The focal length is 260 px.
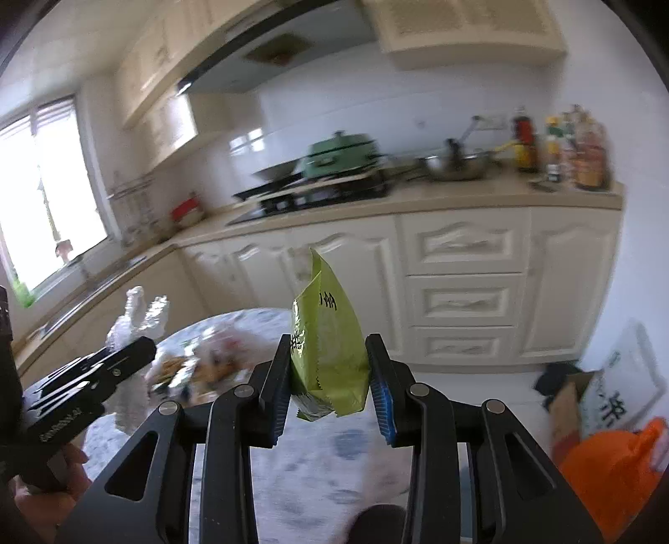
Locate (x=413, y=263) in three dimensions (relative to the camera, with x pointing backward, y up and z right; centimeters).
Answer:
(-77.8, 3.5, 26.6)

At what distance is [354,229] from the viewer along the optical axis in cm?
79.8

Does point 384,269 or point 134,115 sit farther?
point 134,115

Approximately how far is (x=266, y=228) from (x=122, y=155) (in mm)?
1474

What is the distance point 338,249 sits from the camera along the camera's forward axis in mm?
861

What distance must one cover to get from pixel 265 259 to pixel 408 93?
995mm

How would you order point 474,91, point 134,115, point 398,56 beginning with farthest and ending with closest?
1. point 134,115
2. point 474,91
3. point 398,56

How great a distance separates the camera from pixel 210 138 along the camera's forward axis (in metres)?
1.369

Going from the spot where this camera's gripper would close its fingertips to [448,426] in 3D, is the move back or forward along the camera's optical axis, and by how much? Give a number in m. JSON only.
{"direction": "back", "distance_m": 0.072}

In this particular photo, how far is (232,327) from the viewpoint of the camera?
15.23 inches

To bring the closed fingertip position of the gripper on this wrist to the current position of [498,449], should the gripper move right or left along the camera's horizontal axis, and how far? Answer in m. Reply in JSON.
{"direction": "right", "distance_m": 0.045}

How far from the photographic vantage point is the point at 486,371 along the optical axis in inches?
35.36

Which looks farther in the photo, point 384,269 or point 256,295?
point 256,295

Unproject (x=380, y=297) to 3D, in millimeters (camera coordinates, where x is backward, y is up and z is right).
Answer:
(-898, -83, 184)

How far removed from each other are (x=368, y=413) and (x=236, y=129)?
65.69 inches

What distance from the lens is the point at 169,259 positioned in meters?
1.224

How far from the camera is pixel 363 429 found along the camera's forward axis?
0.239 meters

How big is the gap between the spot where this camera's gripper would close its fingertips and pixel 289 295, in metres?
0.963

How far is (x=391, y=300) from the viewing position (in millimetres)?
885

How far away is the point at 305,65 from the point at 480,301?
136.9cm

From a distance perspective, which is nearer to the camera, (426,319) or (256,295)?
(426,319)

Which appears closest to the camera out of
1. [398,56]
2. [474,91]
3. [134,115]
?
[398,56]

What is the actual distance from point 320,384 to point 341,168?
0.823 metres

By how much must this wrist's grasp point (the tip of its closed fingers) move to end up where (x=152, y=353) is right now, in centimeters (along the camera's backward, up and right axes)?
(-0.6, -1.6, -11.7)

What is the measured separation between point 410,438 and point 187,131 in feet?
5.368

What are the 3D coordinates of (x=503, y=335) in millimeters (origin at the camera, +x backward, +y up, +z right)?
(-766, -225, 639)

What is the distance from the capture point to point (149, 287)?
1.108 meters
